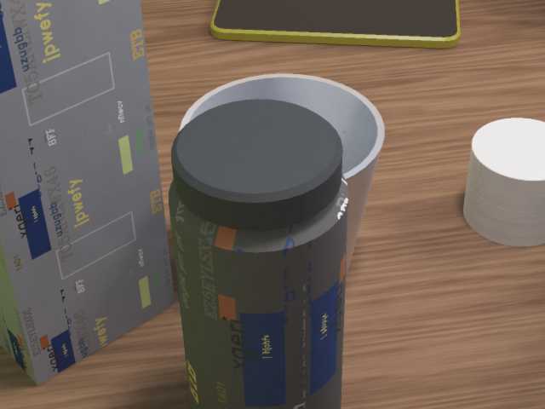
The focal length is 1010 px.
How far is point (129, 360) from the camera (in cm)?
43.4
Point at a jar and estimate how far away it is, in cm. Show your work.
Pixel: (261, 256)
Opposite edges: (174, 253), (346, 253)
Apparent span = 346 - 174 = 172 px
Real span ≈ 5.8 cm
Depth = focal length × real span / apparent span = 1010 × 5.8 / 172 = 34.1 cm
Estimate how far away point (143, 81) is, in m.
0.38
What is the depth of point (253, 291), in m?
0.33
